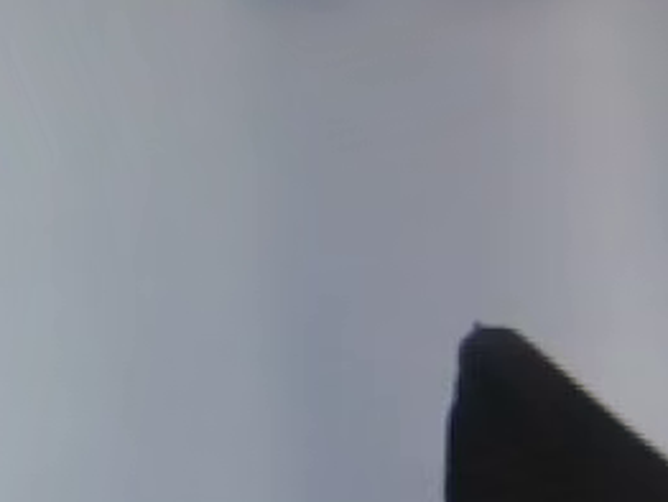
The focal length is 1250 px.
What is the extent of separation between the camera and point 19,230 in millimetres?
278

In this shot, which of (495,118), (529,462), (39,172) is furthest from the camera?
(495,118)

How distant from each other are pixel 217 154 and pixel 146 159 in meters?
0.016

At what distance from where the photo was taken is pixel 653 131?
30.7 centimetres

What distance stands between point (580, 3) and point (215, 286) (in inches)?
4.23

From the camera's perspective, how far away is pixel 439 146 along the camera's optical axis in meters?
0.296

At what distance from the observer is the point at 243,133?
28.6 centimetres

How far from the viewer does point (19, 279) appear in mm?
279

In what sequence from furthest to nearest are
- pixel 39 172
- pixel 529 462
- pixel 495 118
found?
1. pixel 495 118
2. pixel 39 172
3. pixel 529 462

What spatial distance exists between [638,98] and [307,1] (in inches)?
3.21

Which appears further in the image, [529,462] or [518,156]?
[518,156]

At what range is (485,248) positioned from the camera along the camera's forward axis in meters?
0.302

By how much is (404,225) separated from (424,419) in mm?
45

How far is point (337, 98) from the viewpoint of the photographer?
290 millimetres

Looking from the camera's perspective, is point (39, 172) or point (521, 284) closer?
point (39, 172)

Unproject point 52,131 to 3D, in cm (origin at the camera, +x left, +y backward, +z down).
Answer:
(6.3, -27.6, -2.6)

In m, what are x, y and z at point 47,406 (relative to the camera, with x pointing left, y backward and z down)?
(0.065, -0.284, 0.035)

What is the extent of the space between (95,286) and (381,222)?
67mm

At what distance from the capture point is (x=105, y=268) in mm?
283

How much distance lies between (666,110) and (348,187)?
0.255 feet

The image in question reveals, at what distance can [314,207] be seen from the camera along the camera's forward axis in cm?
29.2

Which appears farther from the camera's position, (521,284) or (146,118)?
(521,284)

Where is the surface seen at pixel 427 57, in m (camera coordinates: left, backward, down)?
(-0.022, -0.293, -0.045)
